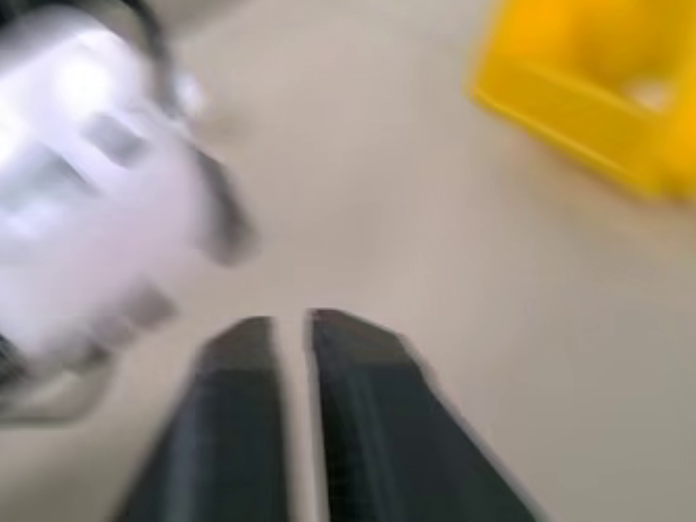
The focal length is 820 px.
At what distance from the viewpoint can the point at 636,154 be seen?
328mm

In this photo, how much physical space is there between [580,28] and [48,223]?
318 mm

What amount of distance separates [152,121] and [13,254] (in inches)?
1.47

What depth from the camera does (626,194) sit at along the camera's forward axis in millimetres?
390

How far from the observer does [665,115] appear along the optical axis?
31.4 cm

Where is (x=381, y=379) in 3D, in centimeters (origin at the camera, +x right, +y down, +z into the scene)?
(0.3, 1.1, 7.6)

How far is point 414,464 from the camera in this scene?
0.07 metres

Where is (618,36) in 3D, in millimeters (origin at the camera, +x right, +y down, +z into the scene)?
(129, -109, 415)

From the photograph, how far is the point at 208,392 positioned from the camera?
0.07 metres

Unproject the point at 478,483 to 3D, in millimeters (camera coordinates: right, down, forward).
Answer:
(10, 18, 67)

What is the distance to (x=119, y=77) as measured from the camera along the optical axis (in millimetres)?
149

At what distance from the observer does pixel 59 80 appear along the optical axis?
0.487ft

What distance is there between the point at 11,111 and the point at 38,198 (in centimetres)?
1.7

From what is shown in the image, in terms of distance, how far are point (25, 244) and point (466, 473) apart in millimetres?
111

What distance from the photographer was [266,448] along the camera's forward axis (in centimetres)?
6.7

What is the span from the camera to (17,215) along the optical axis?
0.15 metres
